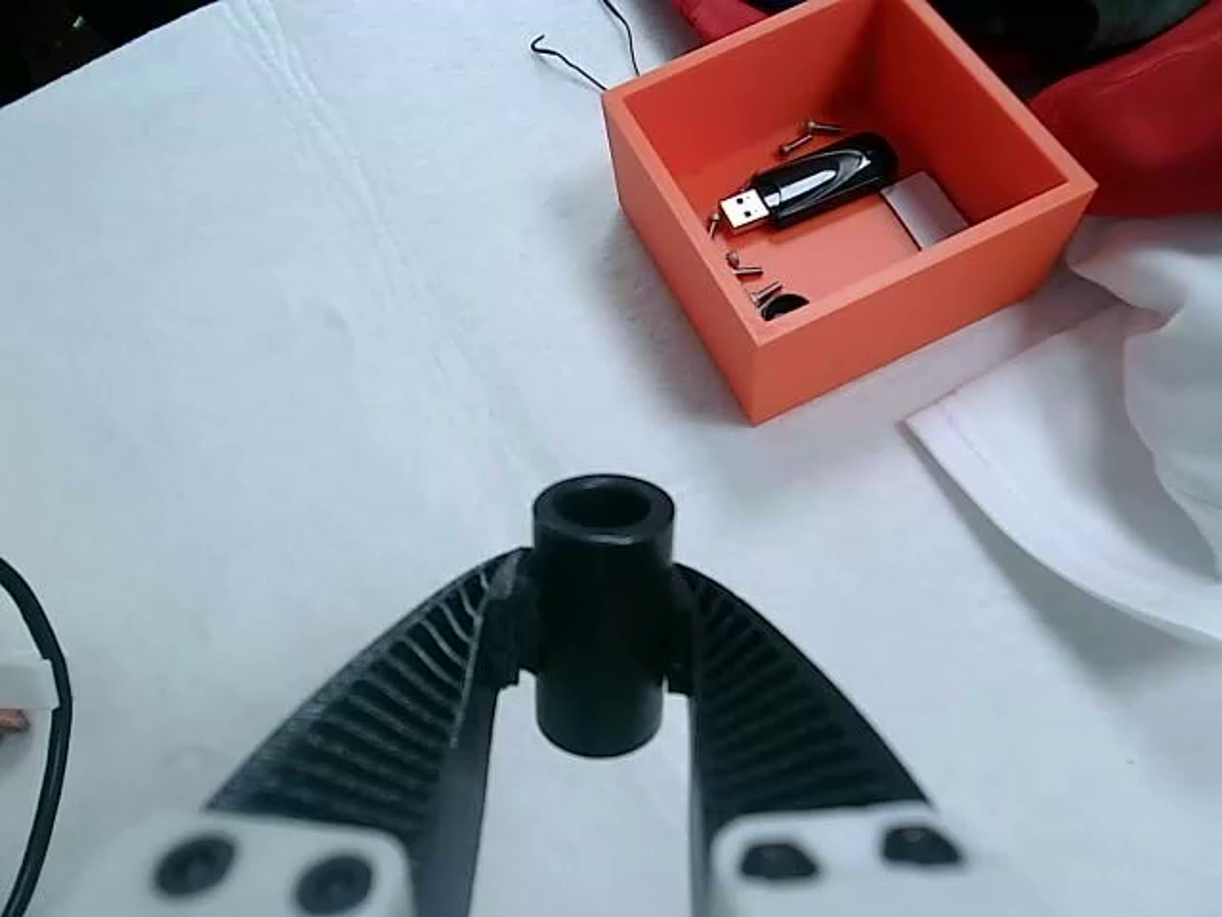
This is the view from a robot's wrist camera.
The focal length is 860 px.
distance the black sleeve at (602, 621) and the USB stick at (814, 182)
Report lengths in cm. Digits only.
20.4

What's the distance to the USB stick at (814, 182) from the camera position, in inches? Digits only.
11.1

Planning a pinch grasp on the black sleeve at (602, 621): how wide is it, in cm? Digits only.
2.5

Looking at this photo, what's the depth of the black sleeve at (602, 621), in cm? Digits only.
12.6

